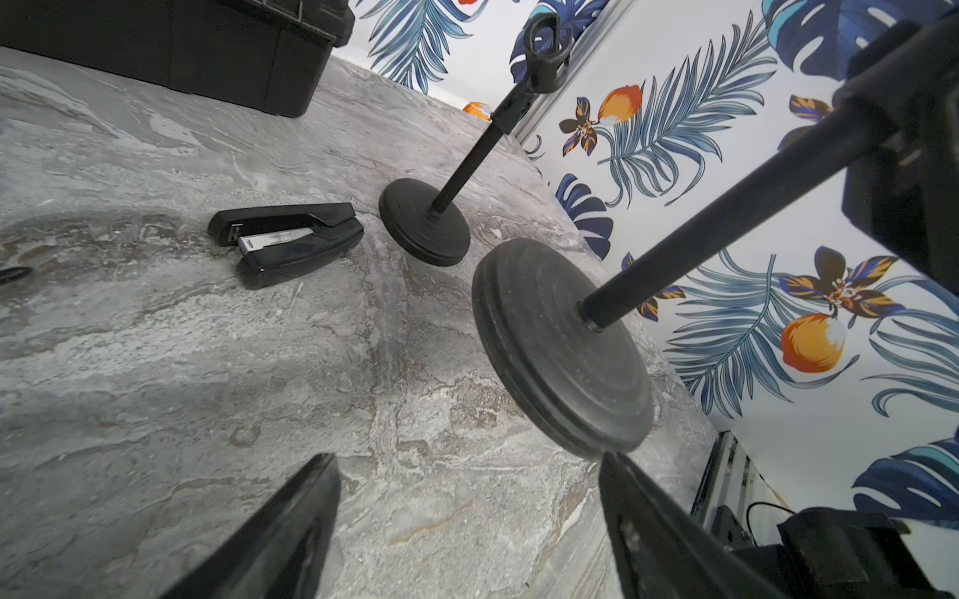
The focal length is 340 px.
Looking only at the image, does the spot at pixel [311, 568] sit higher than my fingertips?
no
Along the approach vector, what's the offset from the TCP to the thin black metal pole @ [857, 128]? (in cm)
4.7 cm
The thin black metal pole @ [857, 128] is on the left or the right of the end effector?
right
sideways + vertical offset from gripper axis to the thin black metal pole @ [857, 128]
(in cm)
11.6 cm to the right / 8.1 cm up
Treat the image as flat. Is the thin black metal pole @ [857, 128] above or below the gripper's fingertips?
above
